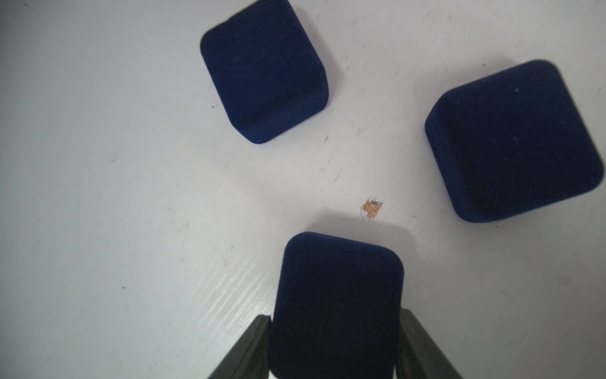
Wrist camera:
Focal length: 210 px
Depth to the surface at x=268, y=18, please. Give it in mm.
around 113 mm

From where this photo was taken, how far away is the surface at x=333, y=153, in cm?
around 11.9 cm

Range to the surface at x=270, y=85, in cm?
around 11.0 cm

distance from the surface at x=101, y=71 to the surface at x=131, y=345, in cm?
around 16.9 cm

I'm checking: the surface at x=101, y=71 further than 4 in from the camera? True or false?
true

